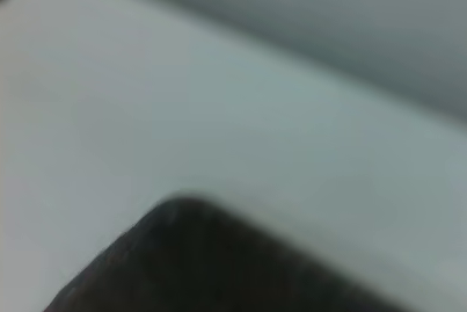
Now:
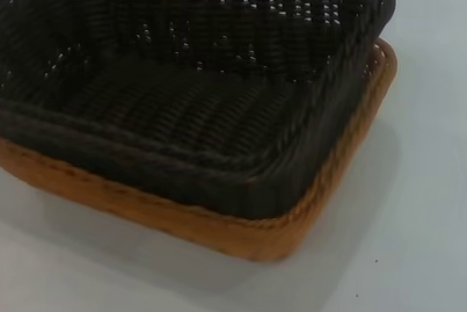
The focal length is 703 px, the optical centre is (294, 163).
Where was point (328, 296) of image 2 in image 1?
out of view
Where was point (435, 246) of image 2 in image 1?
out of view
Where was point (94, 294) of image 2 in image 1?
out of view
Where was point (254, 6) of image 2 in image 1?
out of view
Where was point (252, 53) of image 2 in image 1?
out of view
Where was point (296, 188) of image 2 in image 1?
out of view
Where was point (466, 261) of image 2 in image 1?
out of view
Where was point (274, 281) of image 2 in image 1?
out of view
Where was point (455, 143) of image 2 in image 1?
out of view
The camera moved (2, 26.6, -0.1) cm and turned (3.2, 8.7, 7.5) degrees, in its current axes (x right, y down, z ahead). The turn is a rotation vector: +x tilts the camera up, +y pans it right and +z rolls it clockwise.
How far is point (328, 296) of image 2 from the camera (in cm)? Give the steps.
In image 1: out of view, so can't triangulate
Depth by eye ≈ 46.3 cm
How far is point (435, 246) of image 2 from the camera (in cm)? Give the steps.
In image 1: out of view, so can't triangulate
Depth by eye ≈ 48.1 cm
